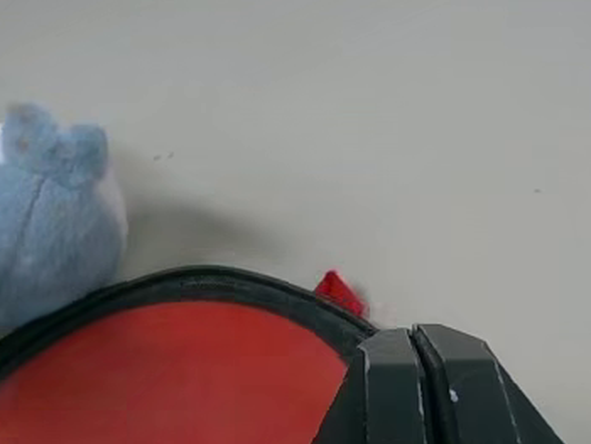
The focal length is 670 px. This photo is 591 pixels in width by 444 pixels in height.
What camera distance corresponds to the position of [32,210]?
0.762ft

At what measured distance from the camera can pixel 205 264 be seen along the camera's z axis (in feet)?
0.894

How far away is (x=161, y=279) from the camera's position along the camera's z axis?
256mm

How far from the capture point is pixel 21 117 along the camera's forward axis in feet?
0.811

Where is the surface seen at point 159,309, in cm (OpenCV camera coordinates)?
(-5.0, 3.3, 24.7)

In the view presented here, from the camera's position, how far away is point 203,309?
0.244 meters

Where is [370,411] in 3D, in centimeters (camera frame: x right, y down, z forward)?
(0.8, 2.0, 7.0)

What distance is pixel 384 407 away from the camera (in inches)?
2.74

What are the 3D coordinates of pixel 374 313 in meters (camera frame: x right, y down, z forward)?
(0.029, 0.034, 0.244)

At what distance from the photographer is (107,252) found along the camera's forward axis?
250 millimetres

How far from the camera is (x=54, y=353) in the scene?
240 mm

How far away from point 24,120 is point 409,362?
0.209 metres

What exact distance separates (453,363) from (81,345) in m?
0.194

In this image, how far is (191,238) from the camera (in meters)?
0.282
